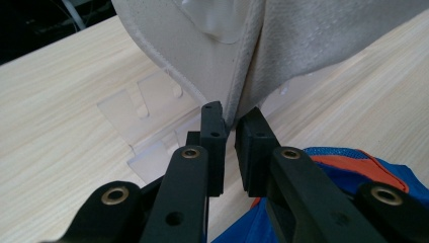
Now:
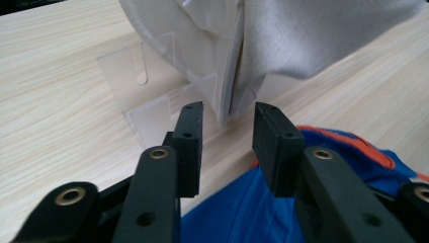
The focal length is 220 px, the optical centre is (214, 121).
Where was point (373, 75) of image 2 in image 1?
[385, 77]
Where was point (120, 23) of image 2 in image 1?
[123, 52]
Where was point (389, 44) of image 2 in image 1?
[401, 37]
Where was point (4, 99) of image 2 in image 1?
[25, 142]
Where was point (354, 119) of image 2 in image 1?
[366, 131]
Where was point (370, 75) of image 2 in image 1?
[382, 77]
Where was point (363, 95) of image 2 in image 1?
[375, 101]
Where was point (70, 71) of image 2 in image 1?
[80, 107]
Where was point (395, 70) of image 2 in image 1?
[410, 68]
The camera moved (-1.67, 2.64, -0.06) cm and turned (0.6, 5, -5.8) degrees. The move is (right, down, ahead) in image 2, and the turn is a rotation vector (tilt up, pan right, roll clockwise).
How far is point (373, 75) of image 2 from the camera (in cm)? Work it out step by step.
Match in image 1: (385, 77)
Lens distortion: small
Corrected for the turn = (385, 77) rotated by (-0.6, -5, 5.8) degrees = (359, 97)
Parallax in y = 97 - 75 = 22 px
Pixels from centre = 97 - 121 = -24 px
Depth = (focal length * move down - pixels from centre * move ahead) / parallax = (220 * 2.64 - (-24) * (-0.06)) / 22 = (580.8 - 1.44) / 22 = 579.36 / 22 = 26.3 cm
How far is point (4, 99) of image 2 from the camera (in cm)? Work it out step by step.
Match in image 1: (25, 142)
Lens distortion: small
Corrected for the turn = (25, 142) rotated by (-0.6, -5, 5.8) degrees = (-13, 124)
Parallax in y = 124 - 99 = 25 px
Pixels from centre = 124 - 121 = 3 px
Depth = (focal length * move down - pixels from centre * move ahead) / parallax = (220 * 2.64 - 3 * (-0.06)) / 25 = (580.8 - (-0.18)) / 25 = 580.98 / 25 = 23.2 cm
